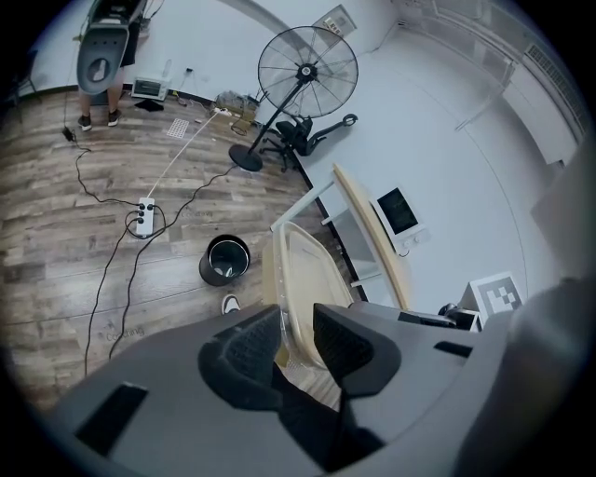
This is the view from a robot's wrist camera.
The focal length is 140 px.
[INFO] farther target (the spot at pixel <372, 140>, the spot at pixel <336, 134>): The spot at pixel <336, 134>.
[INFO] sensor-to-spot at pixel <264, 190> distance: 151 centimeters.
[INFO] farther target (the spot at pixel <189, 210>, the spot at pixel <303, 175>): The spot at pixel <303, 175>.
